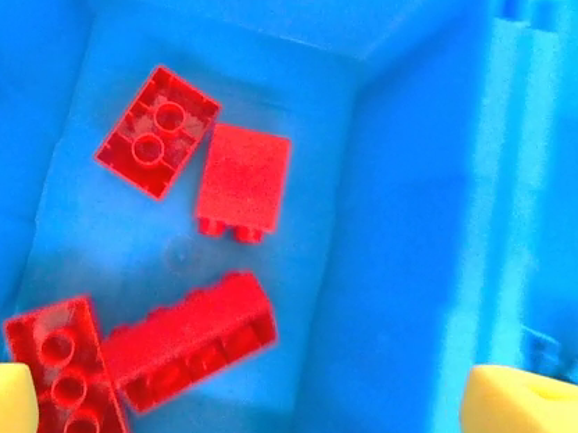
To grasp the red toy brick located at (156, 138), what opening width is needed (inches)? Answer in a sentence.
The span of the red toy brick located at (156, 138) from edge to edge is 1.2 inches.
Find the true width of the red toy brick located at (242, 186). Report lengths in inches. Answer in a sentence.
From the image, the width of the red toy brick located at (242, 186) is estimated at 1.2 inches.
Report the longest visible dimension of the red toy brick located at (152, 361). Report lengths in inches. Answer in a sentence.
Taking its longest dimension, the red toy brick located at (152, 361) measures about 2.5 inches.
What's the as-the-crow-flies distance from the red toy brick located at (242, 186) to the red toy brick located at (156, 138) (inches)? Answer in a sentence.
The red toy brick located at (242, 186) and the red toy brick located at (156, 138) are 1.6 inches apart.
